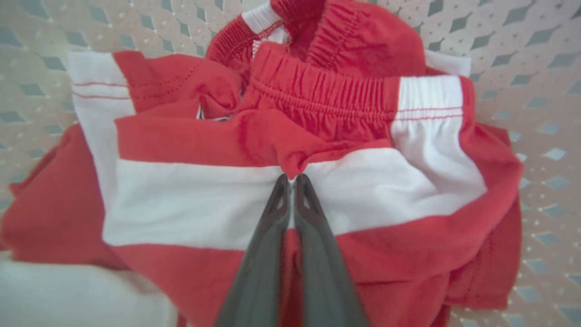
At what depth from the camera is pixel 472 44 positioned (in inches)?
3.87

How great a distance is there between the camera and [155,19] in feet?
0.334

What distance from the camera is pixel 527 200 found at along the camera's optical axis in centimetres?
9.7

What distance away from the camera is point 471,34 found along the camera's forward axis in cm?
9.5

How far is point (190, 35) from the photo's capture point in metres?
0.120

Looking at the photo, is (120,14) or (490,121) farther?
(490,121)

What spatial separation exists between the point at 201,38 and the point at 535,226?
0.629ft

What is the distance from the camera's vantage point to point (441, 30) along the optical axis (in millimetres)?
101

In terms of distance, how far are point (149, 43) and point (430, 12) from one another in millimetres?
137

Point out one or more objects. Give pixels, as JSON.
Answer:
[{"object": "clothing", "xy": [190, 136]}]

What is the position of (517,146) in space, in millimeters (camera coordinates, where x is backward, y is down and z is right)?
(-106, -13, 115)

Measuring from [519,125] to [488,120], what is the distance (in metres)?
0.014

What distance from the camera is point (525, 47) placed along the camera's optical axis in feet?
0.282

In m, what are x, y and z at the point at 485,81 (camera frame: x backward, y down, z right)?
(-0.106, -0.046, 0.098)

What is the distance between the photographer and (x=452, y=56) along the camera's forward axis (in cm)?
10.7
